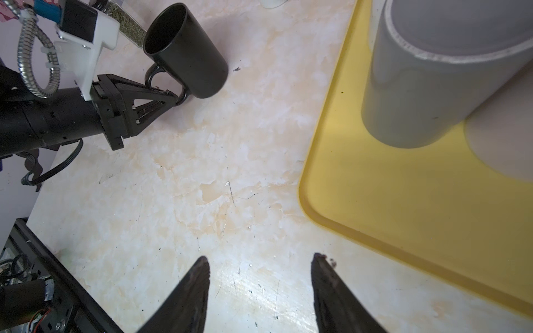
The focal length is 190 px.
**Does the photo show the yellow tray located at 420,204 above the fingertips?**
yes

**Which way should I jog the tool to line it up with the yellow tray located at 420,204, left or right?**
right

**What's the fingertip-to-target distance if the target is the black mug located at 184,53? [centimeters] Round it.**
26

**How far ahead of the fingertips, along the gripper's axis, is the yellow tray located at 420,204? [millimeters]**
71

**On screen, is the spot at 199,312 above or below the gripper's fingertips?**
below

